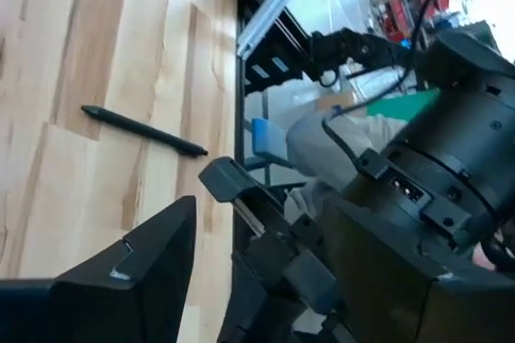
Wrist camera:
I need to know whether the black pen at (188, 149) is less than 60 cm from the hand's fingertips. yes
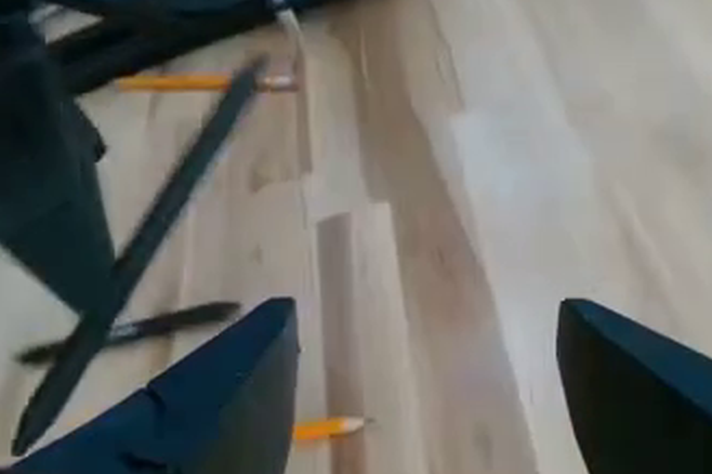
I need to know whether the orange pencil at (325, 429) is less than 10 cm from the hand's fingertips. no
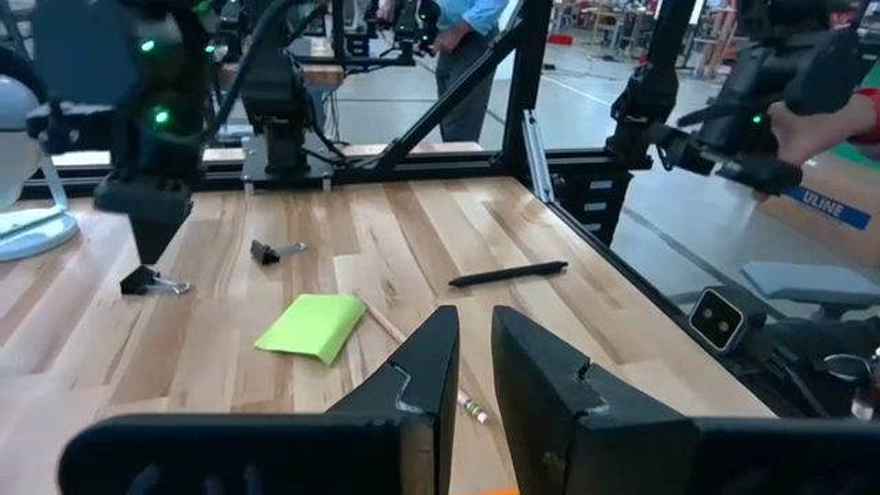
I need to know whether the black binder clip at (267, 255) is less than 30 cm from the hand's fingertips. no
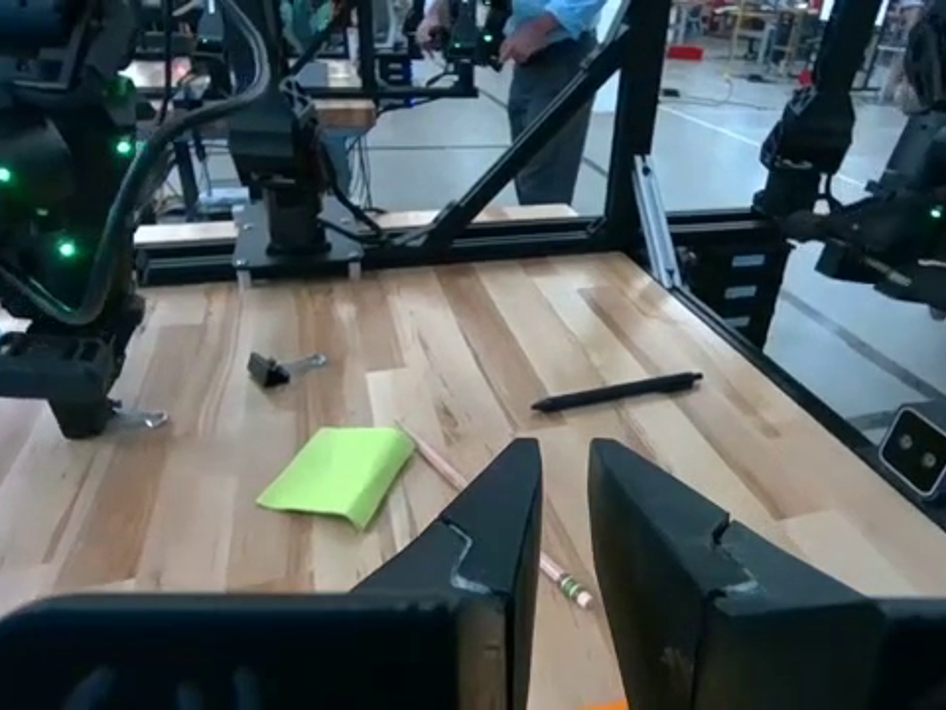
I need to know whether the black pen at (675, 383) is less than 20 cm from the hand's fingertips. no
